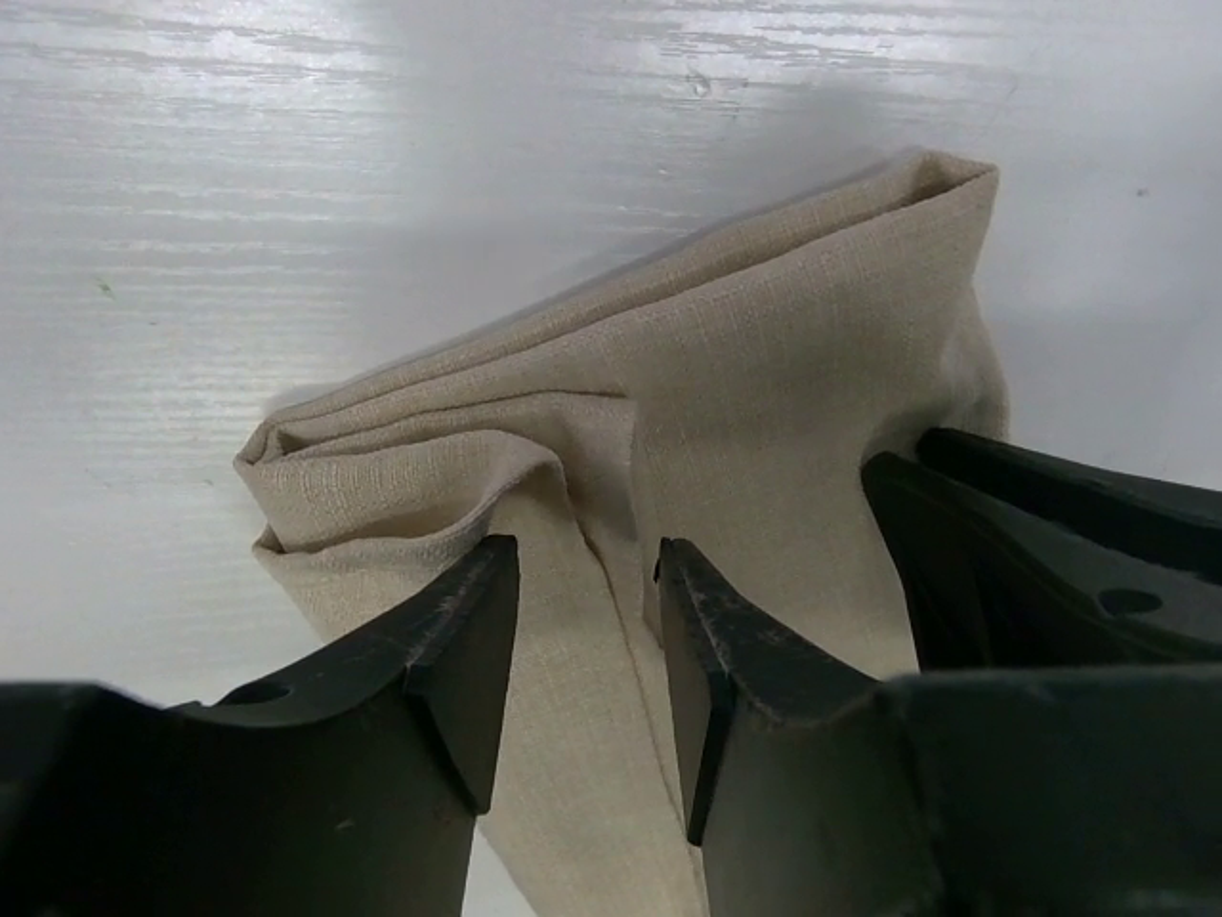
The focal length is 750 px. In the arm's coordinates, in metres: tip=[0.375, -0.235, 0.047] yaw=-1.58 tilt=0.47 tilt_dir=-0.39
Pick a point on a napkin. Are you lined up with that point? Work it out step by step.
Napkin: at (764, 421)
Going straight down, the gripper lands at: (572, 500)
Gap right in the picture ≈ 0.046 m
Gap up in the picture ≈ 0.013 m
Picture right, in the arm's axes = (cos(yaw), sin(yaw)) = (cos(-1.58), sin(-1.58)) = (-0.009, -1.000)
Picture up, in the arm's axes = (-sin(yaw), cos(yaw)) = (1.000, -0.009)
Move = gap right × picture right + gap up × picture up = 0.046 × (-0.009, -1.000) + 0.013 × (1.000, -0.009) = (0.013, -0.046) m
New position = tip + move = (0.375, -0.235) + (0.013, -0.046) = (0.388, -0.281) m
Length of the move = √(0.013² + (-0.046)²) = 0.048 m
Lined up (within 0.02 m)? 0.048 ≥ 0.02, so no
